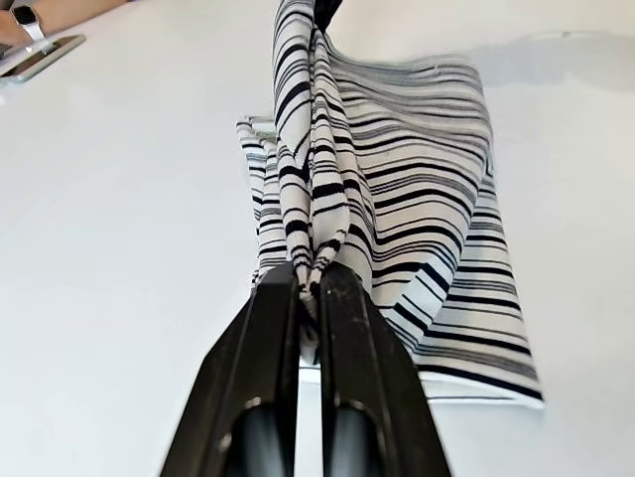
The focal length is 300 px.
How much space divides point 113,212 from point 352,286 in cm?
26.6

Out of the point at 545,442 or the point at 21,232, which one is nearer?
the point at 545,442

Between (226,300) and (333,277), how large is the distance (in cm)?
12.9

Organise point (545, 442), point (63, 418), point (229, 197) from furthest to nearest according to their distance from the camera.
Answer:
1. point (229, 197)
2. point (63, 418)
3. point (545, 442)

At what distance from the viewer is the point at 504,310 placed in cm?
14.2

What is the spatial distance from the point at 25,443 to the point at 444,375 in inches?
8.60

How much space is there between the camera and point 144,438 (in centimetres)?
15.0

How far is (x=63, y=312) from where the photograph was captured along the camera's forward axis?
0.205 m

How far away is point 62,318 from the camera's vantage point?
0.203 meters

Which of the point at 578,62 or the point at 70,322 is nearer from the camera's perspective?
the point at 70,322

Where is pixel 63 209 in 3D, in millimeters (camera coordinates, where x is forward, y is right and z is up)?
(274, -234, 42)

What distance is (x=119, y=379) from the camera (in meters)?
0.171

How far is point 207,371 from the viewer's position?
5.8 cm

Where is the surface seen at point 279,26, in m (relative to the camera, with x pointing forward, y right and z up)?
(0.138, -0.019, 0.105)

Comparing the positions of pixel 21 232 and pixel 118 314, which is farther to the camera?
pixel 21 232

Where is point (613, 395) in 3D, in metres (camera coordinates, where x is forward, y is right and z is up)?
(0.127, 0.126, -0.060)

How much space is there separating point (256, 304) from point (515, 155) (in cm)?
22.4

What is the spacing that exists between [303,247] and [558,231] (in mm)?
168

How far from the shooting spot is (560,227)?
6.94 inches

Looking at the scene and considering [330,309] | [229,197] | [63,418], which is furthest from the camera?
[229,197]

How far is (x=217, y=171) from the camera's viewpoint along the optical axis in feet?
0.862

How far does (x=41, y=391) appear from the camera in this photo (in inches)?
6.82

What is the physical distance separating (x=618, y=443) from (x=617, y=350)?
0.041 meters
